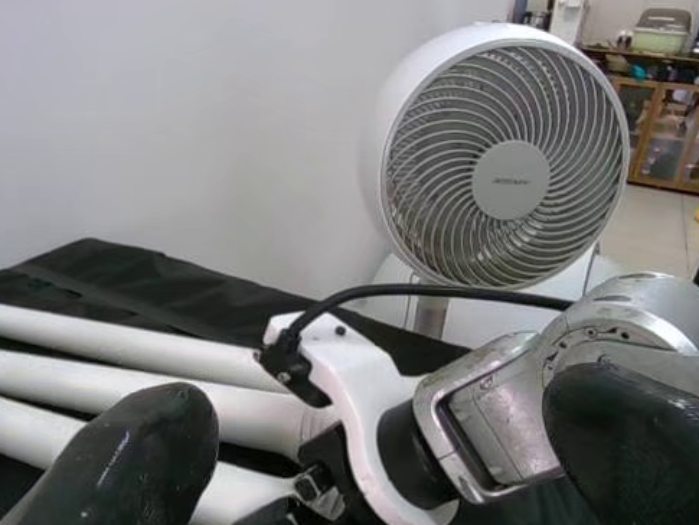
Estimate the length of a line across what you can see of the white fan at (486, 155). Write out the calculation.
Real span ≈ 27.2 cm
Endpoints: (365, 145), (626, 168)
Apparent span = sqrt((626 - 365)^2 + (168 - 145)^2) = 262 px
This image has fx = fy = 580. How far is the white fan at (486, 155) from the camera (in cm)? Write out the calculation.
Depth = focal length * real span / apparent span = 580 * 27.2 / 262 = 60.2 cm
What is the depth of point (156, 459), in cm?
7.6
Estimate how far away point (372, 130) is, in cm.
61.3
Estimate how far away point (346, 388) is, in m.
0.27
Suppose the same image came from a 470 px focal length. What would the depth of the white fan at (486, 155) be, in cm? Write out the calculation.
Depth = focal length * real span / apparent span = 470 * 27.2 / 262 = 48.8 cm
